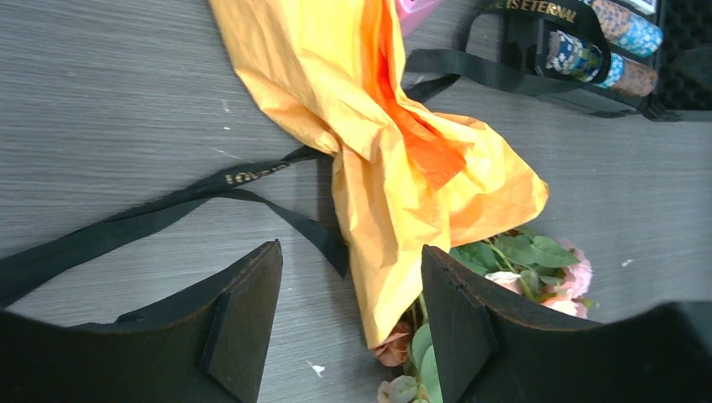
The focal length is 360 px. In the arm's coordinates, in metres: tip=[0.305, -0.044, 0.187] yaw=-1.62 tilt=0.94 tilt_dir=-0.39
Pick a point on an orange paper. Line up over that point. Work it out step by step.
Orange paper: at (436, 186)
Where the gripper would land: (262, 222)
Gap right in the picture ≈ 0.121 m
Gap up in the picture ≈ 0.031 m
Picture right, in the arm's axes = (cos(yaw), sin(yaw)) = (cos(-1.62), sin(-1.62)) = (-0.049, -0.999)
Picture up, in the arm's axes = (-sin(yaw), cos(yaw)) = (0.999, -0.049)
Move = gap right × picture right + gap up × picture up = 0.121 × (-0.049, -0.999) + 0.031 × (0.999, -0.049) = (0.025, -0.122) m
Goal = tip + move = (0.305, -0.044) + (0.025, -0.122) = (0.330, -0.166) m
Length of the move = √(0.025² + (-0.122)²) = 0.125 m
Lined up before moving (within 0.02 m)? 0.125 ≥ 0.02, so no
